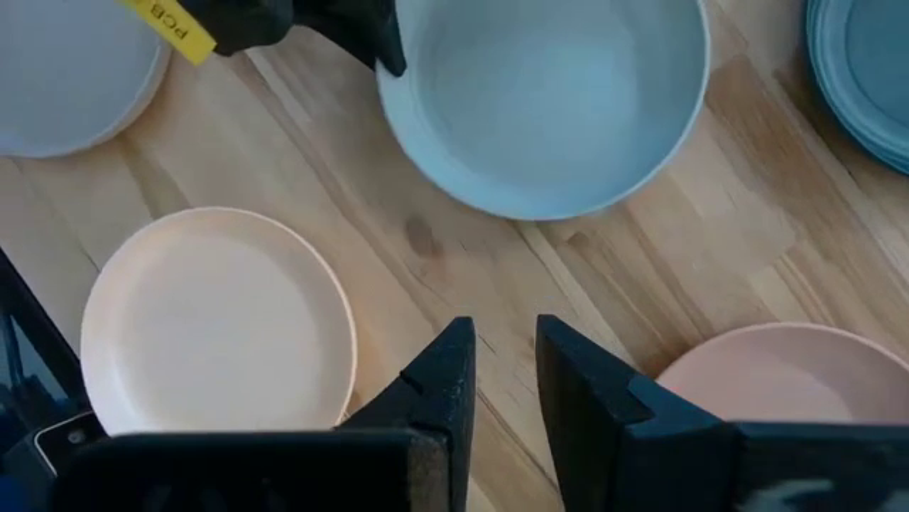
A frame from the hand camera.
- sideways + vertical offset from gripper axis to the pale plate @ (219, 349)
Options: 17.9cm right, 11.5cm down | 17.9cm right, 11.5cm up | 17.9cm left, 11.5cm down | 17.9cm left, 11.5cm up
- 17.9cm left, 11.5cm down
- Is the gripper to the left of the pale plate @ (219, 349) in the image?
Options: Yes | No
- No
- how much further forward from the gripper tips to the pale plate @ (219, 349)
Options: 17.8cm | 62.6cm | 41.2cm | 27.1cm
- 17.8cm
